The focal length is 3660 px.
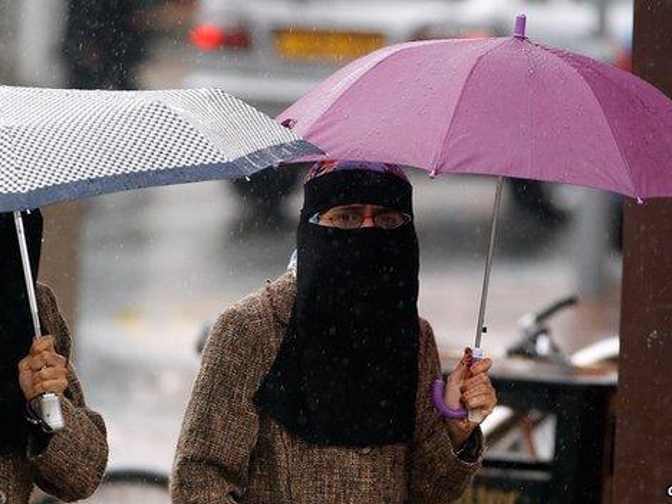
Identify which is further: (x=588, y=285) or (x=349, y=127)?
(x=588, y=285)

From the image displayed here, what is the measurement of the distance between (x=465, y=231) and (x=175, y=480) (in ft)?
90.0

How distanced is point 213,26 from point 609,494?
2396 cm

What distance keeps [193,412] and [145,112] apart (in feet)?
3.57

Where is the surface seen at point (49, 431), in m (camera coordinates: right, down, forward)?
(-0.57, 0.36, 7.33)

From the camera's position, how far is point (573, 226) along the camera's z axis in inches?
1414

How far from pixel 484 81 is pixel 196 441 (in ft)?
3.20

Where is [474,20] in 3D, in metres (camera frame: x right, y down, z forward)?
(1.30, -2.17, 34.38)

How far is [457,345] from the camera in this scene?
77.9 feet

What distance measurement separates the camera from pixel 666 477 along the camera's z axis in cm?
1072

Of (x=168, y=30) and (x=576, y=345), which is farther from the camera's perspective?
(x=168, y=30)

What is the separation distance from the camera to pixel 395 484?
8.06 meters

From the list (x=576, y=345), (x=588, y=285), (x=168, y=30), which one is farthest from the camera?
(x=168, y=30)

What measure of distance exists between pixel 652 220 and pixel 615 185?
3.49 m

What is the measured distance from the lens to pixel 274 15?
115 feet

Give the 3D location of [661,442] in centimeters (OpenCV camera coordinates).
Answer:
(95, 56, 1073)

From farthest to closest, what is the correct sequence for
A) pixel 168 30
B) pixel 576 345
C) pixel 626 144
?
pixel 168 30
pixel 576 345
pixel 626 144

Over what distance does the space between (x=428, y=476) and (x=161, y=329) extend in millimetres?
16911

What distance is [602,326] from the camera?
85.2ft

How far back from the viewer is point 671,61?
10.7m

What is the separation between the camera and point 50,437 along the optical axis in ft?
24.4

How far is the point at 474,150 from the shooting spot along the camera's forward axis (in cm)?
737

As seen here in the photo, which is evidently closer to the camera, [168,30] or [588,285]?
[588,285]
